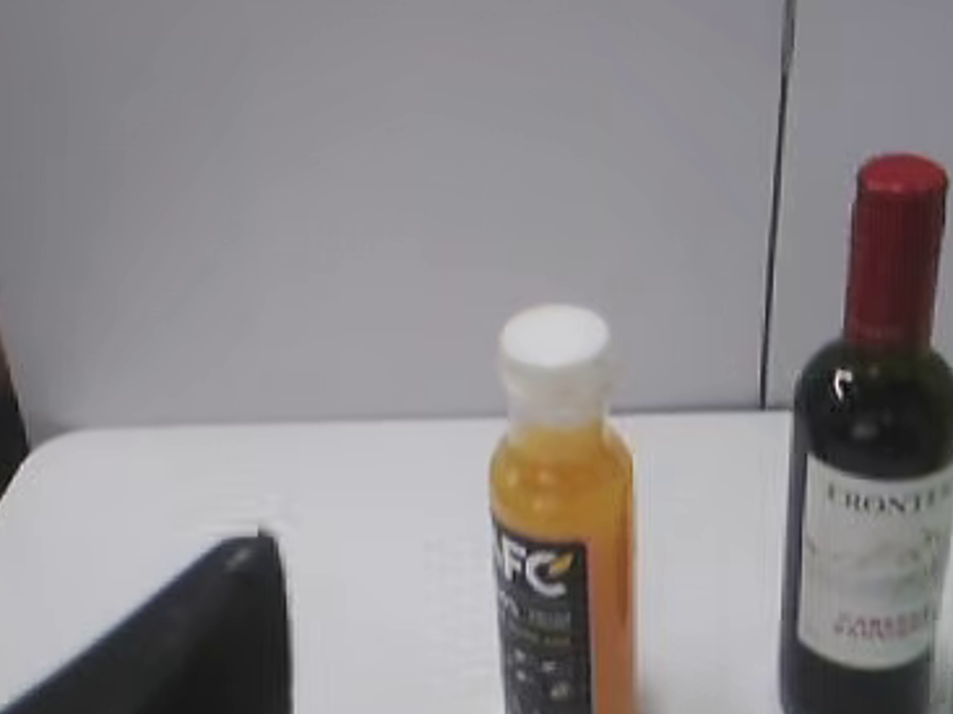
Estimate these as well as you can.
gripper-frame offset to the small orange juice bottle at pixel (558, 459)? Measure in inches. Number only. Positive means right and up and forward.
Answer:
[-0.7, -4.8, 10.3]
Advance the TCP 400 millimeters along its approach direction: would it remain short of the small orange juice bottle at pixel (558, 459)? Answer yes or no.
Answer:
No.
